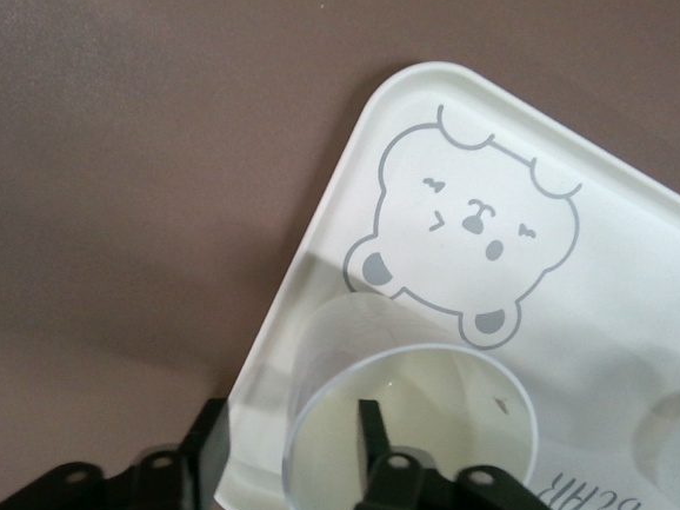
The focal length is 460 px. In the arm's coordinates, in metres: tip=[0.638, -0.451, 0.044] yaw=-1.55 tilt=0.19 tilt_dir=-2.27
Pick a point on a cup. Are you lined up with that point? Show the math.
Cup: pixel (453, 404)
Where the gripper would land: (291, 440)
Gap right in the picture: about 0.065 m
Gap up in the picture: about 0.004 m
Picture right, in the arm's axes = (cos(yaw), sin(yaw)) = (cos(-1.55), sin(-1.55)) = (0.021, -1.000)
Picture up, in the arm's axes = (-sin(yaw), cos(yaw)) = (1.000, 0.021)
Move = gap right * picture right + gap up * picture up = 0.065 * (0.021, -1.000) + 0.004 * (1.000, 0.021) = (0.005, -0.065) m
New position = tip + move = (0.638, -0.451) + (0.005, -0.065) = (0.643, -0.516) m
Length of the move = sqrt(0.005^2 + (-0.065)^2) = 0.065 m
Lined up (within 0.02 m)? 0.065 >= 0.02, so no
